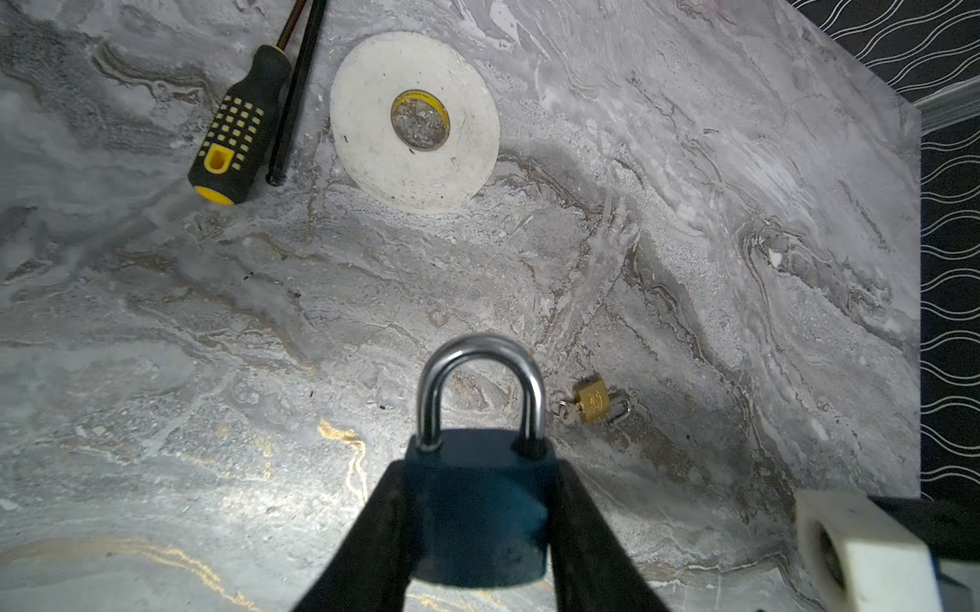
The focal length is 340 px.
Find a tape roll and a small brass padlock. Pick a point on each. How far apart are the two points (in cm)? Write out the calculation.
Tape roll: at (413, 122), depth ≈ 24.4 cm
Small brass padlock: at (592, 401), depth ≈ 26.4 cm
Offset in the image plane ≈ 23.4 cm
Depth offset = 26.4 - 24.4 = 2.0 cm
Distance = sqrt(offset in the image plane^2 + depth offset^2) = sqrt(23.4^2 + 2.0^2) = 23.5 cm
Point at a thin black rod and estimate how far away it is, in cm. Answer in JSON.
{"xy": [294, 95], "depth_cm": 21.5}
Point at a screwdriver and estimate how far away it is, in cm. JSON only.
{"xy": [236, 128], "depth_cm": 18.6}
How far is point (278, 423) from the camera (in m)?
0.20
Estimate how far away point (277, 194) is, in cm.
21.4
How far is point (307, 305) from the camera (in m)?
0.21
